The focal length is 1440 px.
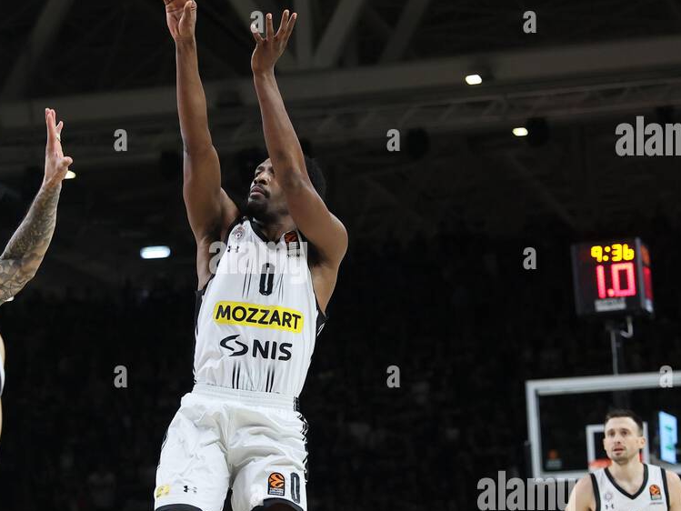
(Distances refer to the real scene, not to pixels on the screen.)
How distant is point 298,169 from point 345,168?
18476 mm

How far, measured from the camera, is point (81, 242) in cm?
2603

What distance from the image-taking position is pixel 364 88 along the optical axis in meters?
15.0

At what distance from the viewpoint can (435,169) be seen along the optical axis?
84.7 ft

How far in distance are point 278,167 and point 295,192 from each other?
0.13m

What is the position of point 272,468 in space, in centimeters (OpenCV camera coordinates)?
(-28, 89, 598)

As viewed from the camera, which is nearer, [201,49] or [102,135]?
[102,135]

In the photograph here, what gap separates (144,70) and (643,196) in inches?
411

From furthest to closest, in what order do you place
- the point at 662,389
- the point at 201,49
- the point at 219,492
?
the point at 201,49, the point at 662,389, the point at 219,492

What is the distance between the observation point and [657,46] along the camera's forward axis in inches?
572

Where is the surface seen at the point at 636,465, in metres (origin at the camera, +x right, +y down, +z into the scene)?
(1.94, 1.38, 9.53)

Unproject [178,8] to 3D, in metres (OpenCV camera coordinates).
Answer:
(-0.72, -1.09, 6.39)

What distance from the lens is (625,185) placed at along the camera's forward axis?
2710cm

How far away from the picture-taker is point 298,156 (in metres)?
6.29

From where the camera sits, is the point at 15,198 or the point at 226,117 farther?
the point at 15,198

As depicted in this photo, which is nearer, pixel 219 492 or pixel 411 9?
pixel 219 492

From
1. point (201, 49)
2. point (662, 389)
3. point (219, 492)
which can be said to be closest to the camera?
point (219, 492)

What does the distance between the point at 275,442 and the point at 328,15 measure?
15985 millimetres

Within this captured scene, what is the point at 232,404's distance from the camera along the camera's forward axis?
610 centimetres

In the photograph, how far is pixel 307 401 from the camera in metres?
19.3

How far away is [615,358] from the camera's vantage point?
13.6 m

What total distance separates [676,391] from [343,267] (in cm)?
765

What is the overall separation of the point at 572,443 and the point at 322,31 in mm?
6485
